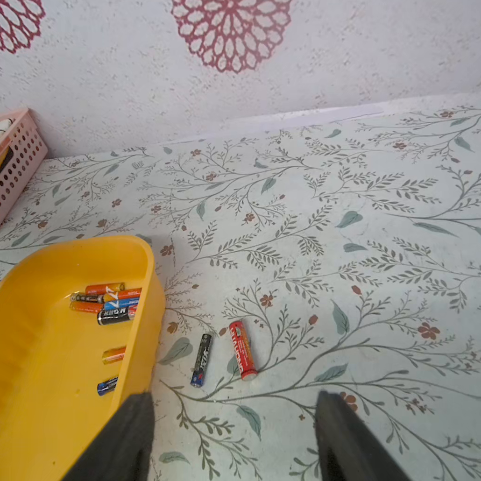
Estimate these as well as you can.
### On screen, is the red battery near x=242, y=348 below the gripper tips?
no

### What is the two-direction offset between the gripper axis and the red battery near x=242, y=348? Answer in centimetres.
right 0.6, down 11.4

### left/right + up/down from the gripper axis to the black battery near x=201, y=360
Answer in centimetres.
left 3.0, down 12.7

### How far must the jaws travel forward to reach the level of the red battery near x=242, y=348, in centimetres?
13.8

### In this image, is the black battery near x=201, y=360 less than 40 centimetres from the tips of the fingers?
yes

